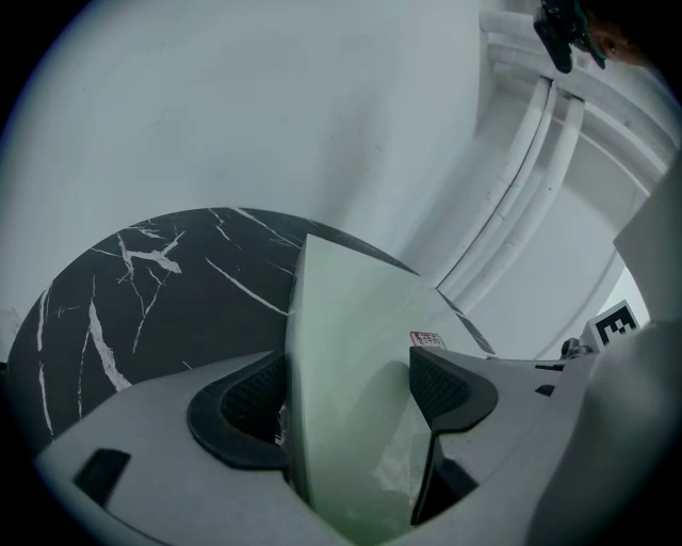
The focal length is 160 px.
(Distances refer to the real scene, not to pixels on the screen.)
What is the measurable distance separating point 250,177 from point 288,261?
0.23 meters

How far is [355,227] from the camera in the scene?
58.6 centimetres

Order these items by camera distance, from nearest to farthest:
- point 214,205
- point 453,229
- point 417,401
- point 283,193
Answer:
1. point 417,401
2. point 214,205
3. point 283,193
4. point 453,229

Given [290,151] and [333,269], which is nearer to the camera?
[333,269]

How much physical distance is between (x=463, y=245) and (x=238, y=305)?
2.527 ft

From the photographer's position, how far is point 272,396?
66mm

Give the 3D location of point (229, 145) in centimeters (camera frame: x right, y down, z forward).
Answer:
(-21.6, -24.2, 22.2)

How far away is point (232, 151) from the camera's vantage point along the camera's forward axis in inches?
9.17

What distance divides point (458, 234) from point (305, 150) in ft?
2.23

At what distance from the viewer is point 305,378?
70 millimetres

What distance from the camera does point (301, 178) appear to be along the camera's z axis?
35.6 centimetres

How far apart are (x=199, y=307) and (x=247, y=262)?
87mm

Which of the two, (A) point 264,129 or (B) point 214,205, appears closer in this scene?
(A) point 264,129

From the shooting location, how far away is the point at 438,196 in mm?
796

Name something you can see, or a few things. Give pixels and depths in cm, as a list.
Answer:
- board [352,321]: 10.6 cm

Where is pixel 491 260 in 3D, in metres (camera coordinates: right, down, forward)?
(0.609, -0.047, 0.521)

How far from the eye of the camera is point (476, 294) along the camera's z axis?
56.1 centimetres

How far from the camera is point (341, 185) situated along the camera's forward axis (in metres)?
0.43
